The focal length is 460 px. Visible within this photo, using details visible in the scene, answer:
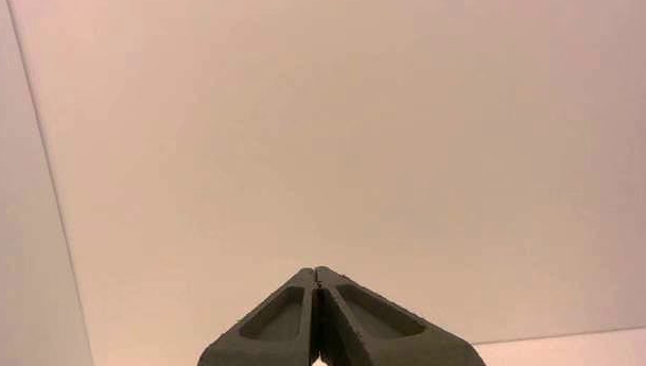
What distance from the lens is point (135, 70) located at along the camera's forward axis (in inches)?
20.81

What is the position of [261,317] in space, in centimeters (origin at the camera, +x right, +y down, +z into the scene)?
(-1.3, 2.9, 9.6)

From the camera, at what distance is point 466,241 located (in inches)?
25.63

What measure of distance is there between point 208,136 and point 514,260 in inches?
18.12

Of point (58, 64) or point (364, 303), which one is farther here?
point (58, 64)

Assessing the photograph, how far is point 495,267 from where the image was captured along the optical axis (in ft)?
2.202

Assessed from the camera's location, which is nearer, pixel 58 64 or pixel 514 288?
pixel 58 64

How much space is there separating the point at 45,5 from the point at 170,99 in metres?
0.168

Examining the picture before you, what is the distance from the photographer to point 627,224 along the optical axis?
0.679 meters

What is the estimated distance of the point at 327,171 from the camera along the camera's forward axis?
0.592 meters

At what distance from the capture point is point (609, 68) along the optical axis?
0.603 metres

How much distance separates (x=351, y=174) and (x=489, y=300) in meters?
0.293

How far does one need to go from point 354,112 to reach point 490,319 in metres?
0.382

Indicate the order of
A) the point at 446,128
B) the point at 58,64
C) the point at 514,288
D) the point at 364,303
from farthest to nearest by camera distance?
the point at 514,288 > the point at 446,128 > the point at 58,64 > the point at 364,303

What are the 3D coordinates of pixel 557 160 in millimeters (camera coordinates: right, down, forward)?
(307, -28, 632)

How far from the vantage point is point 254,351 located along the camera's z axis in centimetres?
8.0

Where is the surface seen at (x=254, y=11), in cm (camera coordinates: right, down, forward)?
(-7.9, -19.5, 52.7)

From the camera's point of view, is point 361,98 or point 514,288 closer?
point 361,98

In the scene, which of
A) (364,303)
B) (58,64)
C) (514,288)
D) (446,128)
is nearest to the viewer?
(364,303)

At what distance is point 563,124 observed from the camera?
0.617m

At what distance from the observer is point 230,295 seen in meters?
0.628

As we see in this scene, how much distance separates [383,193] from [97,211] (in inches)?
14.67

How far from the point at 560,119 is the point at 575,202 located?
0.404 ft
